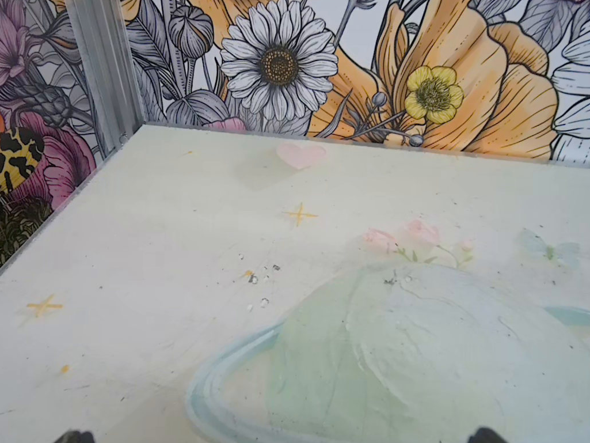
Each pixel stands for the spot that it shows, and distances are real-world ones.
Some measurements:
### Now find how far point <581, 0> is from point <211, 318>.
0.405 metres

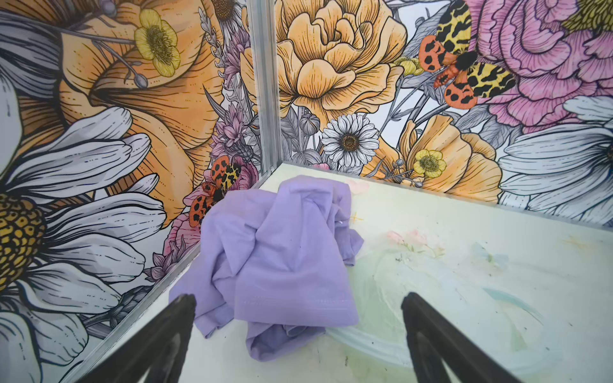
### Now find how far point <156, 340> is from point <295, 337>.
0.179 metres

